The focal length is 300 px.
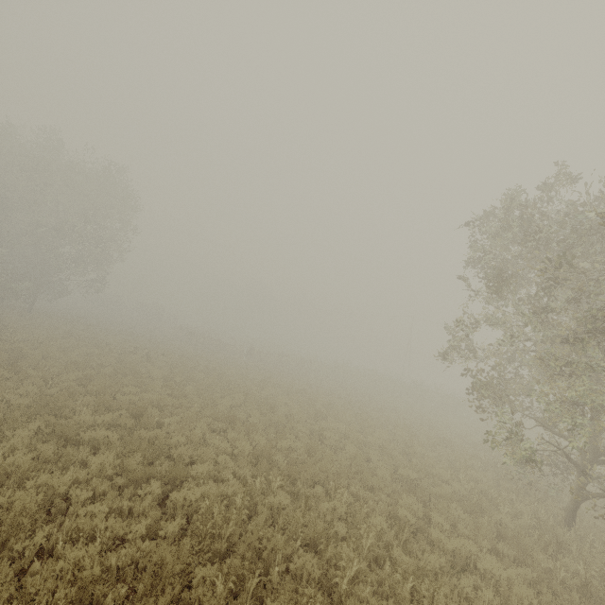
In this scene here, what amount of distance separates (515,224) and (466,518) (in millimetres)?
8792

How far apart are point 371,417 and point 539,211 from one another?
1434 centimetres

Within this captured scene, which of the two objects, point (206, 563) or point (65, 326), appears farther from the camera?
point (65, 326)

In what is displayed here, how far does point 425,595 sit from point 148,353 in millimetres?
20284

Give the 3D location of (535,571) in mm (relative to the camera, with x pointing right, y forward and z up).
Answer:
(5428, 7047, -6265)

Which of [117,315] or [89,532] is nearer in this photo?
[89,532]

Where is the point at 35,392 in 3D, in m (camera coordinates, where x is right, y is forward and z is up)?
(-9.67, 10.95, -3.27)

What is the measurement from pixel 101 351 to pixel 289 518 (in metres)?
17.5

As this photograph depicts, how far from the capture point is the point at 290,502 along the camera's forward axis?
25.6 feet

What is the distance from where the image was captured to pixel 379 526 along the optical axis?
6.96m

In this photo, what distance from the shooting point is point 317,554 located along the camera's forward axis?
6.40m

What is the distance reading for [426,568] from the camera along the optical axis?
606 centimetres

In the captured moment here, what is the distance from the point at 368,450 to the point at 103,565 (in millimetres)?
10340

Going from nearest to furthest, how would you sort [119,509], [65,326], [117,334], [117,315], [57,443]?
1. [119,509]
2. [57,443]
3. [65,326]
4. [117,334]
5. [117,315]

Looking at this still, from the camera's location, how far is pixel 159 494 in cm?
700

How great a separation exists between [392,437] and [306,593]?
12.6 metres

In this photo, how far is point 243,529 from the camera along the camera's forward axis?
21.1ft

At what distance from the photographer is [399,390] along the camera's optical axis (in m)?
34.5

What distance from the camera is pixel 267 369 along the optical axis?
94.5 ft

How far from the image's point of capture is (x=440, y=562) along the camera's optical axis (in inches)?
267

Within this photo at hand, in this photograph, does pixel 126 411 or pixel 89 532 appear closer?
pixel 89 532

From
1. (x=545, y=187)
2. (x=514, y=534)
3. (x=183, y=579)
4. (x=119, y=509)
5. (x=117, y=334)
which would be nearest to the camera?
(x=183, y=579)
